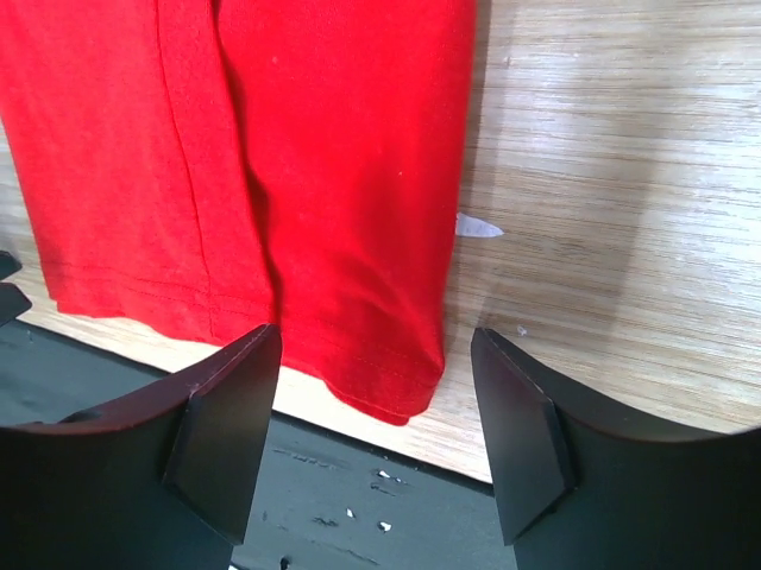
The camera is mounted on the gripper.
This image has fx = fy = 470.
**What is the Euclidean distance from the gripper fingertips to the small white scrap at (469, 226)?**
4.7 centimeters

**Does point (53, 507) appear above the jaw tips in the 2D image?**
no

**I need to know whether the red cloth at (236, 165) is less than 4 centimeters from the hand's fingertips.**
no

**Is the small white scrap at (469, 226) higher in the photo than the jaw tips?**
yes

